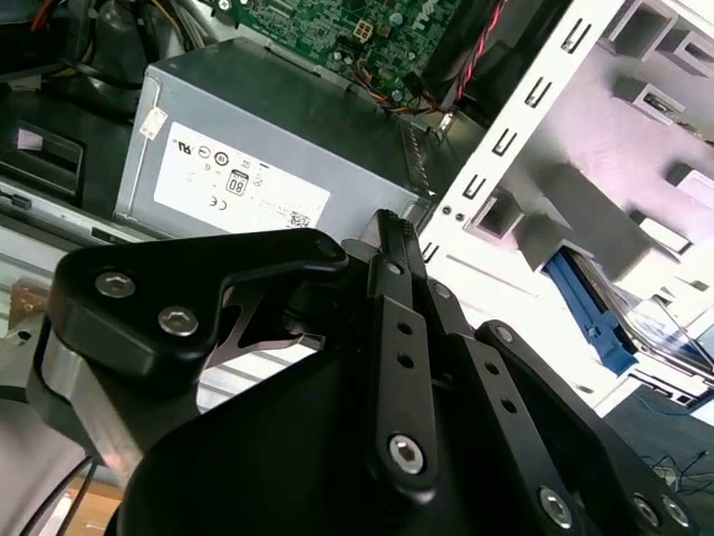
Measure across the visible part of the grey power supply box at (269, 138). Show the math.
Real span ≈ 15.3 cm
Endpoints: (132, 136), (403, 141)
Span in pixels = √((403 − 132)² + (141 − 136)²) = 271 px
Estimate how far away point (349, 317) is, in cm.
11.2
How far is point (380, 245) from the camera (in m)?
0.136
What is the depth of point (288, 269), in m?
0.102
